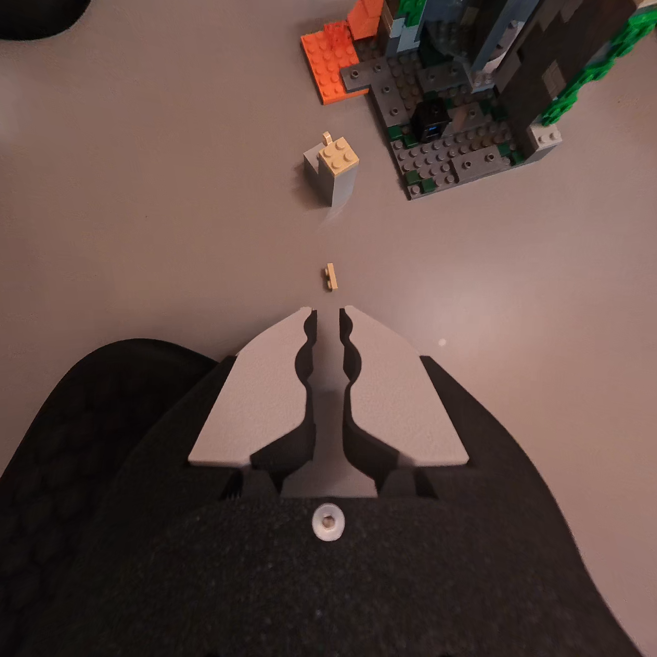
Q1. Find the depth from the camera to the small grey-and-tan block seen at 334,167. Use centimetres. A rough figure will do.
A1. Its depth is about 15 centimetres.

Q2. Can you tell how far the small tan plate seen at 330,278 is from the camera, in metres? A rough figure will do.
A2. 0.17 metres, roughly.

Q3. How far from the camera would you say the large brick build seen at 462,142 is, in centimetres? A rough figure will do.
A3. Roughly 18 centimetres from the viewpoint.

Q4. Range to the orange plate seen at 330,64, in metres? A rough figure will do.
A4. Close to 0.18 metres.

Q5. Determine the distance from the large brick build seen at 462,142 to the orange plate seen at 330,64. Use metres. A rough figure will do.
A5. I get 0.10 metres.

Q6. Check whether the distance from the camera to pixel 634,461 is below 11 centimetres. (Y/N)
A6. N.

